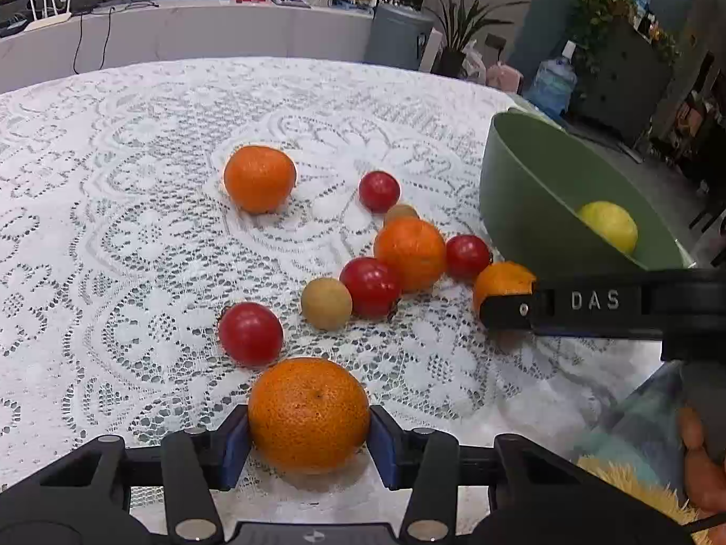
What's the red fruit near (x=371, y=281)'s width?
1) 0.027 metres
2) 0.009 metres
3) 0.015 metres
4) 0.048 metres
1
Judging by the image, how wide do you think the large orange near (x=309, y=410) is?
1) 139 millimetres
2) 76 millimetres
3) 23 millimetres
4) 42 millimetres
4
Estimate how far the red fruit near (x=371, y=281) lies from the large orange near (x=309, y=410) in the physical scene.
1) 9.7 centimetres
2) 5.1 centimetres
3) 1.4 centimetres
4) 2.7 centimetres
1
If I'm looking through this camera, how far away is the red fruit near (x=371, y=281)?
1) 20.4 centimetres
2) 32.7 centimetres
1
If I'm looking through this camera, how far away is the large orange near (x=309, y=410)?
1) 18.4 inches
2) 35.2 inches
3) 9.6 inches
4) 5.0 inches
4
